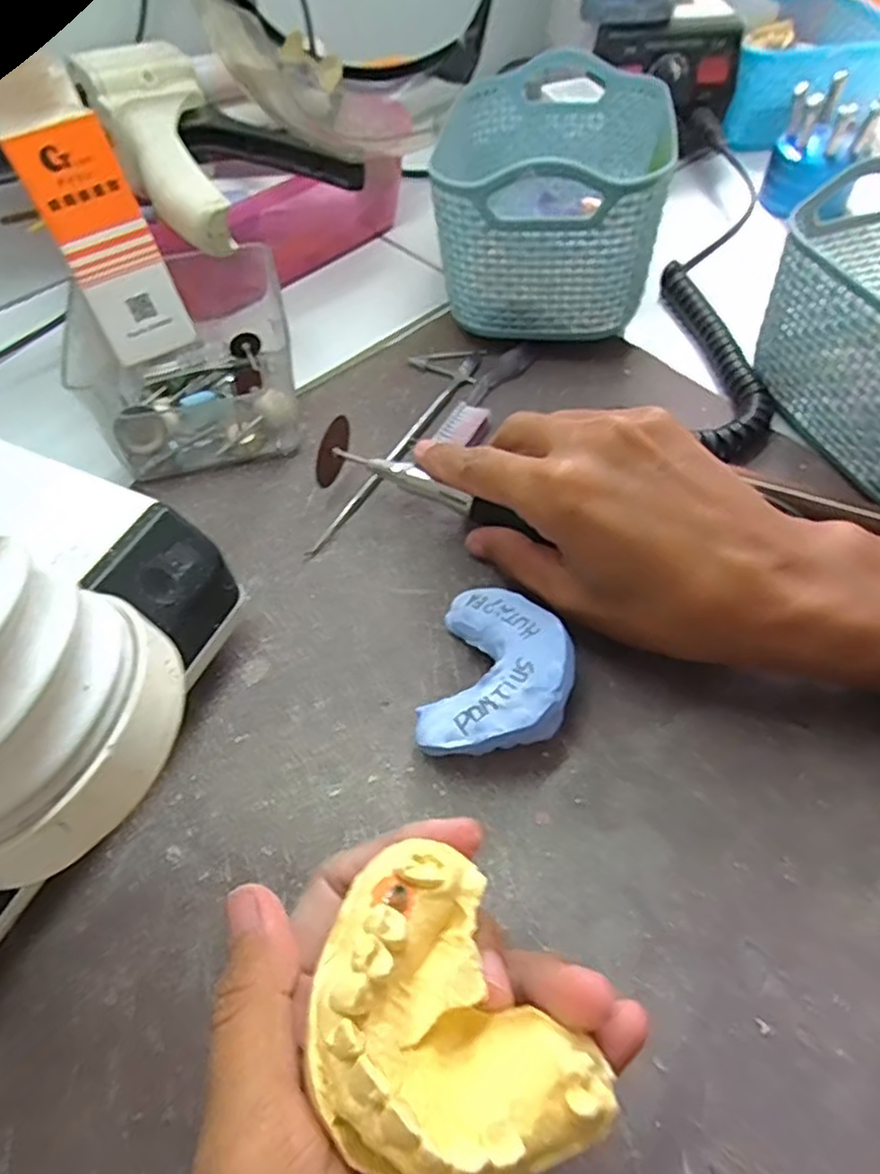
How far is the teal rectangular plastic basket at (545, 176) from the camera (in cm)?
39.9
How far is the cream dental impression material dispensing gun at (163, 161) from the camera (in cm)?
37.0
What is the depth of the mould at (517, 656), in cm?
26.4
